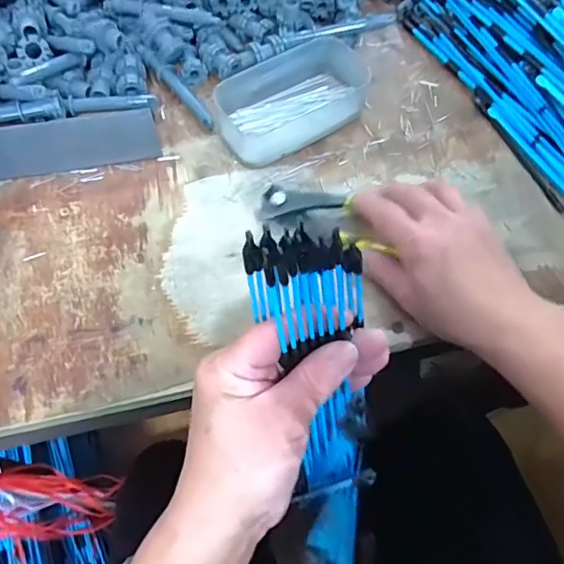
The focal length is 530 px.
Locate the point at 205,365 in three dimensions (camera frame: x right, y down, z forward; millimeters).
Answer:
(-37, 40, 254)

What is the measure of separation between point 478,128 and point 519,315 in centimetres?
20.3

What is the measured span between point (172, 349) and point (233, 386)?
10.6 centimetres

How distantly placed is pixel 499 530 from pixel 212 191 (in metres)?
0.349

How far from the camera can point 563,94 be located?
0.395m

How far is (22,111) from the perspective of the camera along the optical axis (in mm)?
396

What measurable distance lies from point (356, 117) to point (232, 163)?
11.0 centimetres

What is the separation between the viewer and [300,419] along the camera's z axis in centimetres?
24.3

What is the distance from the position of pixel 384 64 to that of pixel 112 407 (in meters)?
0.359

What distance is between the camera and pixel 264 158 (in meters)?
0.402

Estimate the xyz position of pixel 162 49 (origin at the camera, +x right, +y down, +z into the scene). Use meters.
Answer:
(-0.097, -0.189, 0.431)

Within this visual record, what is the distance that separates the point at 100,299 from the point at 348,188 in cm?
19.8

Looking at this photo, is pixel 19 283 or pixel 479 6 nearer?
pixel 19 283

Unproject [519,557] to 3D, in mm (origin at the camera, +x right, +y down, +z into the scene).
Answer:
(184, 214, 410)

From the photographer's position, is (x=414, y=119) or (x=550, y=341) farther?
(x=414, y=119)

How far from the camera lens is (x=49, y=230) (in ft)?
1.249

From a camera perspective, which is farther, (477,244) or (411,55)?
(411,55)

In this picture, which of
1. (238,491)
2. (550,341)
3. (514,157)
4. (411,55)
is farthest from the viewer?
(411,55)

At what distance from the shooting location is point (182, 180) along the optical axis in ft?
1.319

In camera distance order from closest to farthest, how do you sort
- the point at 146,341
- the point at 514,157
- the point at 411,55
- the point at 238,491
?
the point at 238,491 → the point at 146,341 → the point at 514,157 → the point at 411,55

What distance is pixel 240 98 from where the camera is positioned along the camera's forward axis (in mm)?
428

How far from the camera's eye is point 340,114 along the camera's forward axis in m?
0.421

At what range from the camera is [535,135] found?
1.358 ft
